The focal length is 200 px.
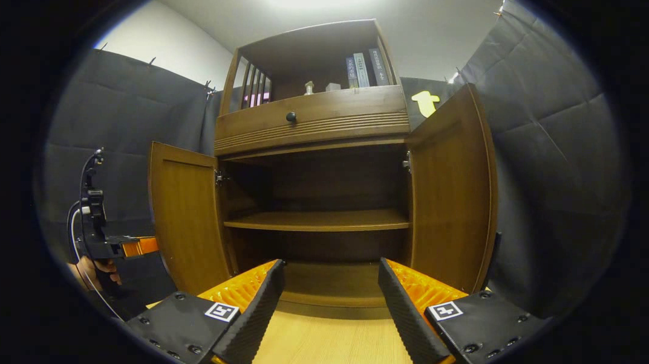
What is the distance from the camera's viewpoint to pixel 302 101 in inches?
18.26

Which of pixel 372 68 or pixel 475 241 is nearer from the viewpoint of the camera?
pixel 475 241

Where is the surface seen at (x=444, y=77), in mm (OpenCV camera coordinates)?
(1030, -1036, 1233)

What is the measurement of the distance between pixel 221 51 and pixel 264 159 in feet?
7.350

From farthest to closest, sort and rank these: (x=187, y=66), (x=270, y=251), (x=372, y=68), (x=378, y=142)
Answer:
1. (x=187, y=66)
2. (x=270, y=251)
3. (x=372, y=68)
4. (x=378, y=142)

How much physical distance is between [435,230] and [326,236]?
61.9cm

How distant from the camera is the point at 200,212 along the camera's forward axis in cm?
45.1

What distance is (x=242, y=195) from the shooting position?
0.635 m

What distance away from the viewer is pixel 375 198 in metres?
0.783

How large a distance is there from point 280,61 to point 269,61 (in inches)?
2.17

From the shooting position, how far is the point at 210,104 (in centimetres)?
115.8

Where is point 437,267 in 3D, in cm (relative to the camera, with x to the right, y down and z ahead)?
(18.0, 15.8, 24.9)

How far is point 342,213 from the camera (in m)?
0.666

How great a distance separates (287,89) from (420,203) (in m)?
0.867

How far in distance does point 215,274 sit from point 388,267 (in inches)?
21.81

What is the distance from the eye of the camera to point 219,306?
0.212 ft

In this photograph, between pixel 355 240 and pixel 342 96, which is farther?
pixel 355 240

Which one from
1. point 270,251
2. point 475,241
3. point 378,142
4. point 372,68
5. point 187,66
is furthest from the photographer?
point 187,66

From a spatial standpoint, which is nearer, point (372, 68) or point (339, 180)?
point (372, 68)

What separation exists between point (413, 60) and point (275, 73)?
1312 mm

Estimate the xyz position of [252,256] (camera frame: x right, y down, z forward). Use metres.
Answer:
(-0.274, 0.318, 0.656)

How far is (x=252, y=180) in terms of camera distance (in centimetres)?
70.0

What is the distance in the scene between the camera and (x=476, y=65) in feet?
2.226
